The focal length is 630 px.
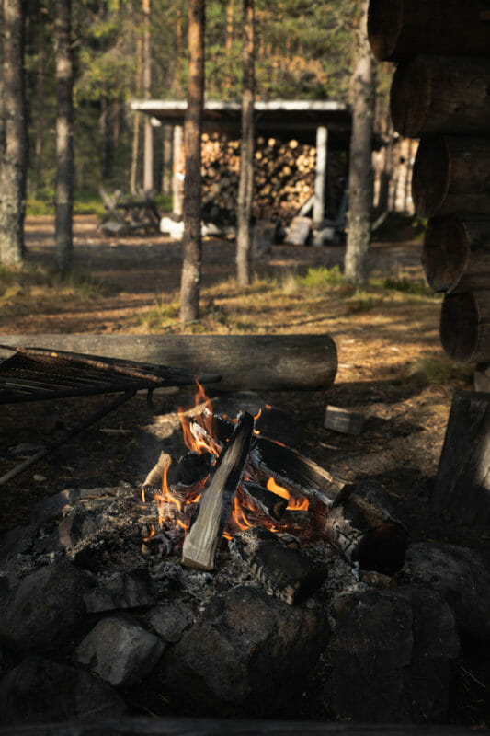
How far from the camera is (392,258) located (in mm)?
16984

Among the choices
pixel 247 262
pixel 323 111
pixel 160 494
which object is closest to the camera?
pixel 160 494

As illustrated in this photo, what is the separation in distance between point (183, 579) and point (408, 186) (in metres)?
27.6

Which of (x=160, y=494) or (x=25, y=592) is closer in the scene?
(x=25, y=592)

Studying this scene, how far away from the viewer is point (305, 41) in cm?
2617

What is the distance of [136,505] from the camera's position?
334cm

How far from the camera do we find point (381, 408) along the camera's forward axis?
587cm

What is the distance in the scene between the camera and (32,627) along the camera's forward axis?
2564mm

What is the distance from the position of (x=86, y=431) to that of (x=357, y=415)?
2.25 metres

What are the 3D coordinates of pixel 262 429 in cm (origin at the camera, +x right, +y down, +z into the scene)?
(13, 47, 482)

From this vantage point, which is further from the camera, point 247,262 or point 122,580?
point 247,262

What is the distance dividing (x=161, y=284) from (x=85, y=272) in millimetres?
1689

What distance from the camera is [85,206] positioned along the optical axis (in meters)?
28.6

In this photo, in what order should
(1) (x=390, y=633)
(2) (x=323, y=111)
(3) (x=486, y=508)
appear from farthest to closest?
(2) (x=323, y=111) > (3) (x=486, y=508) > (1) (x=390, y=633)

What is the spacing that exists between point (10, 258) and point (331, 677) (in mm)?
11090

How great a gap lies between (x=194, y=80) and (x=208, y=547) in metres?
6.86

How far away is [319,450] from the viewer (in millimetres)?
5039

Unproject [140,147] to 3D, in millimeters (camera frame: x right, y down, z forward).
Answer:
(-7494, -15743, 44719)

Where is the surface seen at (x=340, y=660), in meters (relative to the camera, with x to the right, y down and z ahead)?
(0.39, 1.19, 2.56)

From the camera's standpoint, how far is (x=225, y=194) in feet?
66.9

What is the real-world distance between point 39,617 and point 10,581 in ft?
1.09

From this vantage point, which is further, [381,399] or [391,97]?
[381,399]

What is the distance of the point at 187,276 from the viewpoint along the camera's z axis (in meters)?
8.70
